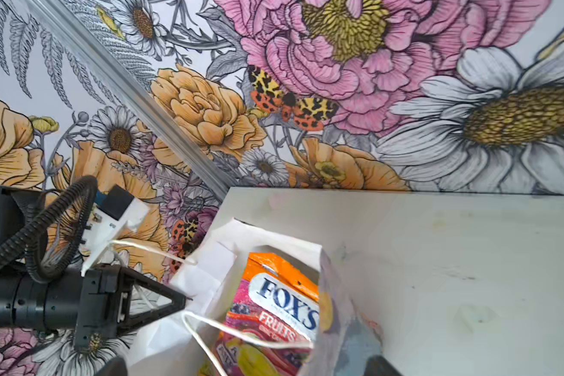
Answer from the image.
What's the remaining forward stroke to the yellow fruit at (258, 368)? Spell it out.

one hundred fifty-five millimetres

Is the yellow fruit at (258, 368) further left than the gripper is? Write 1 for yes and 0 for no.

0

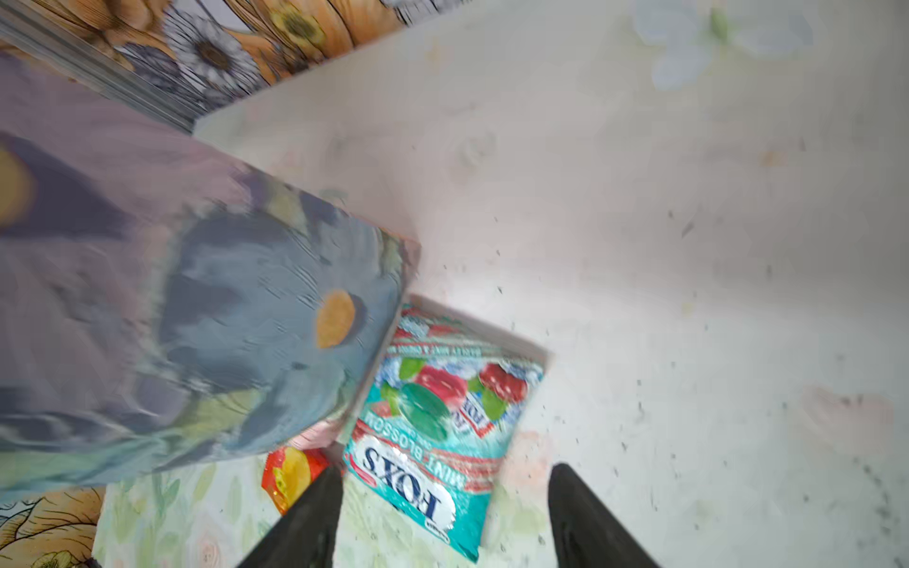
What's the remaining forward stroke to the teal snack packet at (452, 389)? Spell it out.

one hundred twenty-two millimetres

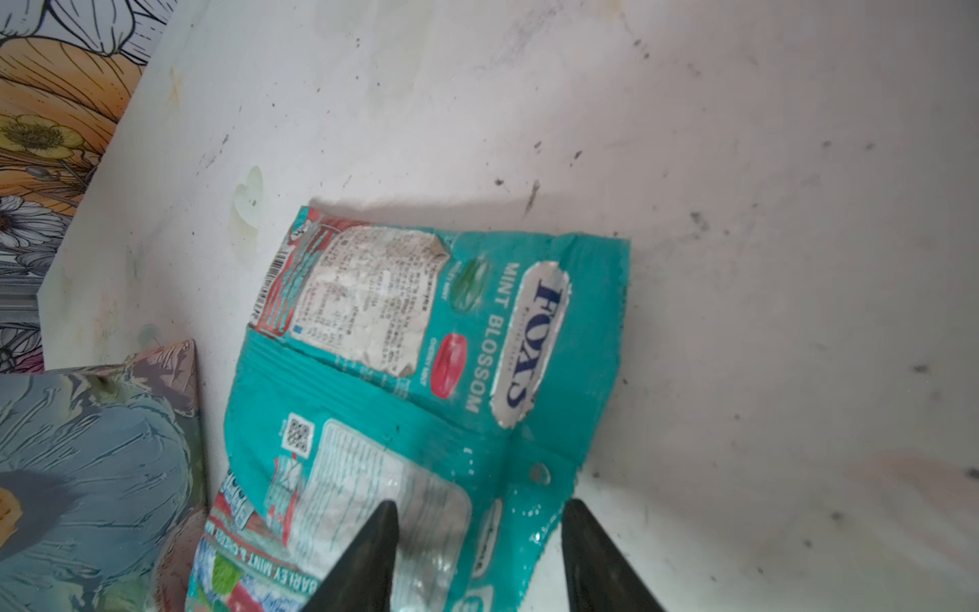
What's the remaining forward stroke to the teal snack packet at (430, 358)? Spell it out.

nineteen millimetres

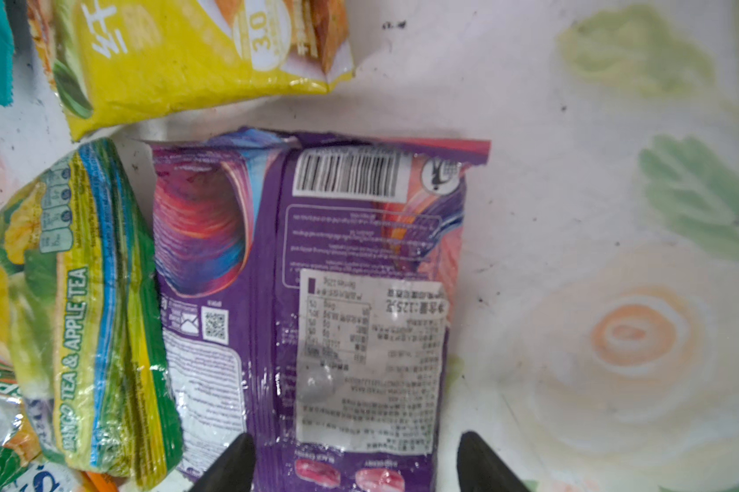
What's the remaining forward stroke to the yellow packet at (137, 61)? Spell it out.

sixty millimetres

